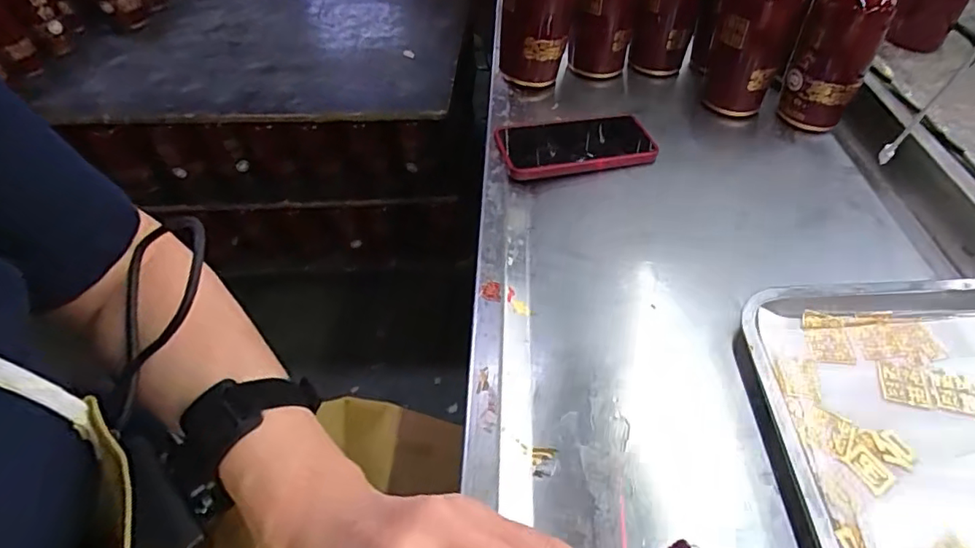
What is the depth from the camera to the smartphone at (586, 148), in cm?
59.8
